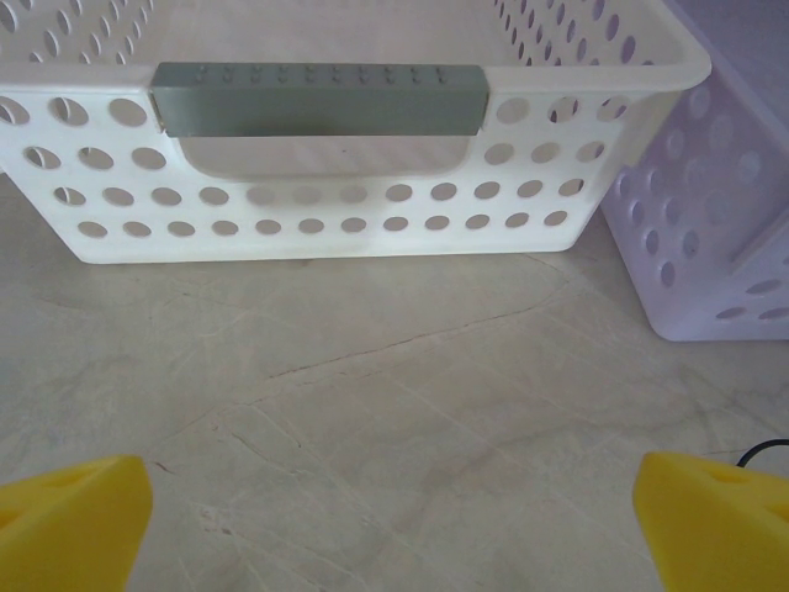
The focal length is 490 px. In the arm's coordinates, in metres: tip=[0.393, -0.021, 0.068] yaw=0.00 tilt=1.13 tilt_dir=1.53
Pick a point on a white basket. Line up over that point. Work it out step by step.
White basket: at (322, 210)
Spot straight below the gripper: (378, 539)
Error right in the image ~ -0.020 m
Error up in the image ~ 0.093 m
Image right, in the arm's axes = (cos(yaw), sin(yaw)) = (cos(0.00), sin(0.00)) = (1.000, 0.000)
Image up, in the arm's axes = (-sin(yaw), cos(yaw)) = (0.000, 1.000)
Move = error right * image right + error up * image up = -0.020 * (1.000, 0.000) + 0.093 * (0.000, 1.000) = (-0.020, 0.093) m
Target = tip + move = (0.393, -0.021) + (-0.020, 0.093) = (0.373, 0.072) m
Distance to move = sqrt((-0.020)**2 + 0.093**2) = 0.095 m
Lined up already (within 0.02 m)? 0.095 >= 0.02, so no
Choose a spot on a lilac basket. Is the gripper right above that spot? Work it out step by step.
Lilac basket: at (715, 222)
Spot straight below the gripper: (378, 539)
Error right in the image ~ 0.088 m
Error up in the image ~ 0.065 m
Image right, in the arm's axes = (cos(yaw), sin(yaw)) = (cos(0.00), sin(0.00)) = (1.000, 0.000)
Image up, in the arm's axes = (-sin(yaw), cos(yaw)) = (0.000, 1.000)
Move = error right * image right + error up * image up = 0.088 * (1.000, 0.000) + 0.065 * (0.000, 1.000) = (0.088, 0.065) m
Target = tip + move = (0.393, -0.021) + (0.088, 0.065) = (0.481, 0.044) m
Distance to move = sqrt(0.088**2 + 0.065**2) = 0.109 m
Lined up (within 0.02 m)? 0.109 >= 0.02, so no
